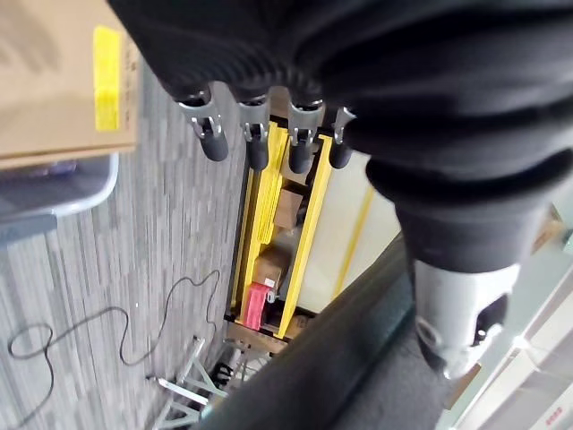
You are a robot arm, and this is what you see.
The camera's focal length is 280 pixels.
(1) I'd like to know which is nearer the camera: the surface at (278,371) or the surface at (163,72).
Solution: surface at (163,72)
(2) I'd like to know which is nearer the camera: the surface at (377,338) or the surface at (70,308).
Solution: surface at (377,338)
(3) I'd like to know which is nearer the camera: the surface at (107,318) or the surface at (3,162).
Solution: surface at (3,162)
(4) Tell me how far into the scene the surface at (98,149) sits, measured from the camera. Answer in cm. Roughly is fine. Leave out the unit.
Solution: 35
(5) Judging from the image, how far is the surface at (70,308) from the surface at (278,371), in cm? Roughly is fine. Leave out the unit.
Solution: 122
(6) What's the length of the vector from the surface at (107,318) to the surface at (3,162), in cm? Roughly is fine. Leave out the unit.
Solution: 117
